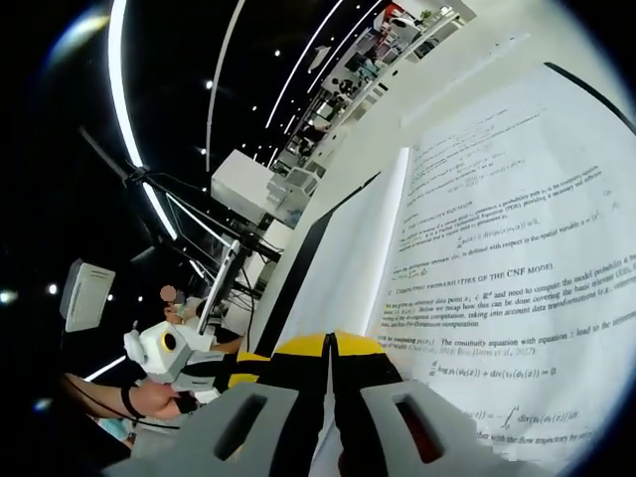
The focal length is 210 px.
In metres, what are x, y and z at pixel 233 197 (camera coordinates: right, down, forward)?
(-2.077, -1.022, 4.293)

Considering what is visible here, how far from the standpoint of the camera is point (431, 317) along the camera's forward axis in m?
0.084

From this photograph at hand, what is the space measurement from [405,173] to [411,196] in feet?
0.140

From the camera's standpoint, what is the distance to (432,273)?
0.320ft

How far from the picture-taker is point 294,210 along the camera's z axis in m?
4.040

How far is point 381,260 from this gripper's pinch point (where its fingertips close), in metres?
0.065

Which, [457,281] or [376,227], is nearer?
[457,281]

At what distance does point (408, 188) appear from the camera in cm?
16.3

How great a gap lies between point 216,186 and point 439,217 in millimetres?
5004

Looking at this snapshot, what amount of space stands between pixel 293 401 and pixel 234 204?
4987 mm

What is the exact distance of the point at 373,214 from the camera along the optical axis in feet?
0.689

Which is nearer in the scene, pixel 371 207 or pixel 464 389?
pixel 464 389

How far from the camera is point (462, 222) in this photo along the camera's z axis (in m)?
0.094

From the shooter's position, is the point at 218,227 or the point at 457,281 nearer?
the point at 457,281

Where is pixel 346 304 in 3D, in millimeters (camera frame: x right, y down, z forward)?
(16, 48, 160)

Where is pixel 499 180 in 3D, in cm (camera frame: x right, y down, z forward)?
(9.3, -3.4, 8.0)

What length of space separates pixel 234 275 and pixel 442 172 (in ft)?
1.896

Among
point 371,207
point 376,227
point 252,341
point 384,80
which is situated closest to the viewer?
point 376,227

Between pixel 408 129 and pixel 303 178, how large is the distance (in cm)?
305.5

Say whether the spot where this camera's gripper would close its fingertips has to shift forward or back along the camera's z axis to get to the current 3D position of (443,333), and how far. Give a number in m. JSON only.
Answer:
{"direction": "back", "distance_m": 0.052}

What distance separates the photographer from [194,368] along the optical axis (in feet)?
0.657

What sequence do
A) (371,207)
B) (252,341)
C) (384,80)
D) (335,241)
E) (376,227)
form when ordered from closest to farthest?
(376,227)
(371,207)
(335,241)
(252,341)
(384,80)

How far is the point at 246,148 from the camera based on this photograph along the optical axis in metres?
4.912

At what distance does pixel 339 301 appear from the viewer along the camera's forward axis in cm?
17.3

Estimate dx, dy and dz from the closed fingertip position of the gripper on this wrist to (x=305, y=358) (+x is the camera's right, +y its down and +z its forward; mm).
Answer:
(-13, -11, -43)

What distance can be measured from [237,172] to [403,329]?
4.937 m

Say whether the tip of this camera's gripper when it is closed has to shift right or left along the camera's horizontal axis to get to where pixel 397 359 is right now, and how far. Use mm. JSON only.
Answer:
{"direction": "right", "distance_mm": 31}
